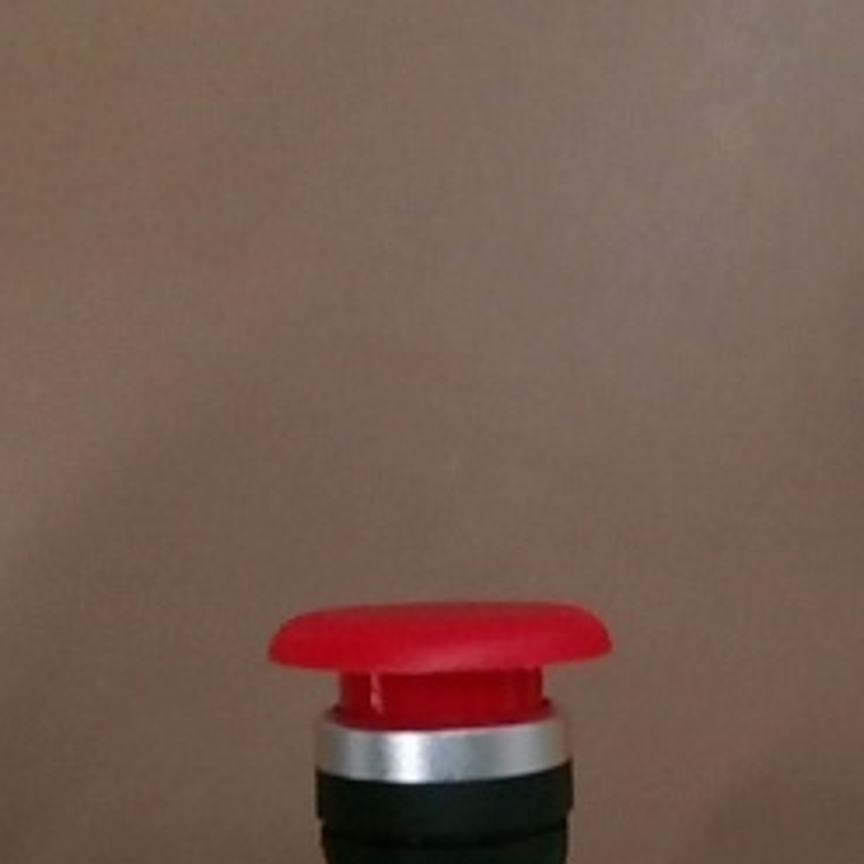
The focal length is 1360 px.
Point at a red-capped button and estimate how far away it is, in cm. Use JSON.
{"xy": [425, 662], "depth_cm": 14.8}
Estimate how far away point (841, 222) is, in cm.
41.7
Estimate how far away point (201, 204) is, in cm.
41.2
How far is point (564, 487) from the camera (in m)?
0.416
